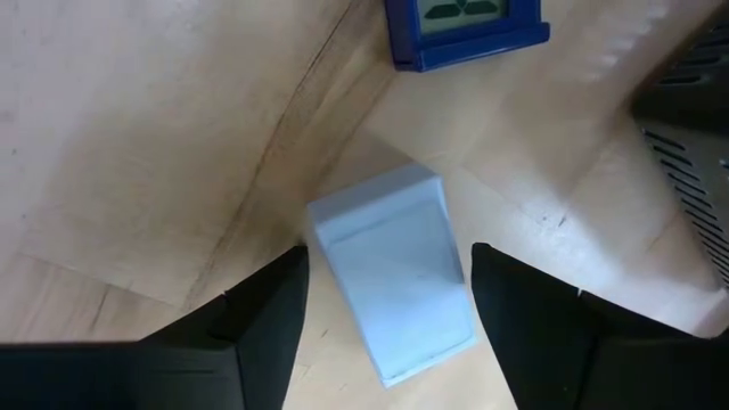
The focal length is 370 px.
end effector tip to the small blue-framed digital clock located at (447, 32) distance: 6.3 centimetres.
